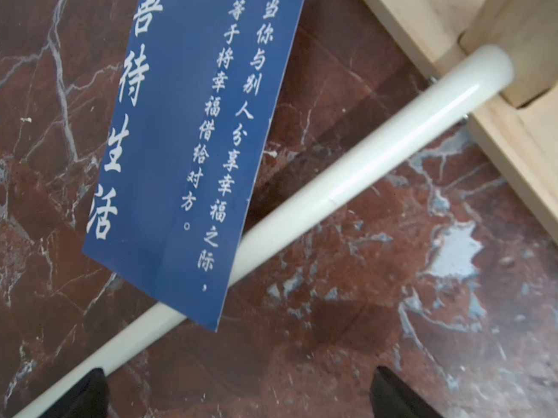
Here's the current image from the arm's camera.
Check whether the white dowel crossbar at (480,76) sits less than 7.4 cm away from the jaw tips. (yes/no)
No.
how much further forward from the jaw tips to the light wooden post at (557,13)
The axial distance from the jaws to the light wooden post at (557,13) is 0.8 cm.
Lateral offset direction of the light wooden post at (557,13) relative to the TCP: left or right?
For alignment with the light wooden post at (557,13), the direction of travel is right.
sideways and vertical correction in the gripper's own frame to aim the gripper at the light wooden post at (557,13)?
The sideways and vertical offset from the gripper's axis to the light wooden post at (557,13) is 6.5 cm to the right and 9.7 cm up.
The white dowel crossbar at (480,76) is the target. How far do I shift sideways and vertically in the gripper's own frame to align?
Aligning the claw with the white dowel crossbar at (480,76) in the gripper's own frame takes 7.0 cm to the right and 8.5 cm up.
